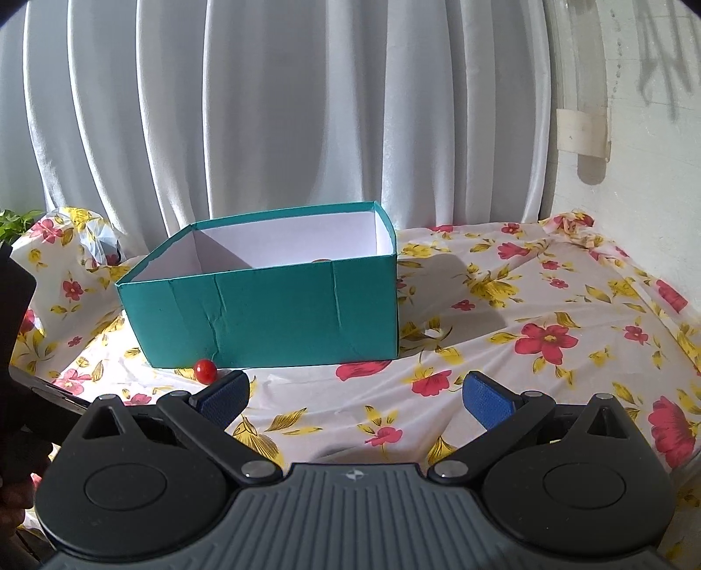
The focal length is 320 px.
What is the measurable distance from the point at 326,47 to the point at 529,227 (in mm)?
541

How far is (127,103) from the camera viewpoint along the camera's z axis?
46.2 cm

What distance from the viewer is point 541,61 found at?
0.47 metres

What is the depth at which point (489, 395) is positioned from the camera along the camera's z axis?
0.10 meters

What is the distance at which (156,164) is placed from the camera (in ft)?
1.65

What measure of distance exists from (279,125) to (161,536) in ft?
2.05

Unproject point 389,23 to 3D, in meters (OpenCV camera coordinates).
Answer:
(0.065, -0.504, 0.448)

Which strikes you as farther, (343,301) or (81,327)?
(81,327)

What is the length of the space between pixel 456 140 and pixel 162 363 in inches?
24.52

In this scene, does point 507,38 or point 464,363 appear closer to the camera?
point 464,363

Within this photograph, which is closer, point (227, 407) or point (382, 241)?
point (227, 407)

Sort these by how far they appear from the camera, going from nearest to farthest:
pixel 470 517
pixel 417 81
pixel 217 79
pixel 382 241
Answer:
pixel 470 517 < pixel 382 241 < pixel 217 79 < pixel 417 81

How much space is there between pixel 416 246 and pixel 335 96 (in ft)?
1.05

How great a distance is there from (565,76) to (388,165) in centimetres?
44.0

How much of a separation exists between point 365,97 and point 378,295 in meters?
0.45

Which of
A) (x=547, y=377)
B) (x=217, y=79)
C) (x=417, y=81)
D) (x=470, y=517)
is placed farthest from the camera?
(x=417, y=81)

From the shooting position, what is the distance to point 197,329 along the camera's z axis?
0.966 ft

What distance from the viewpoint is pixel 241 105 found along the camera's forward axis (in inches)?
19.51

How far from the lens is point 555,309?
36.4 centimetres

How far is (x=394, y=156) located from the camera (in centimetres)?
58.6

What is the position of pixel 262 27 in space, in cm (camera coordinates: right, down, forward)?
(-16.6, -48.3, 42.6)

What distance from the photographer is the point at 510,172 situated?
0.63 m

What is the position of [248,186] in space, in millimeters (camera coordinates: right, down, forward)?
(-203, -209, 582)
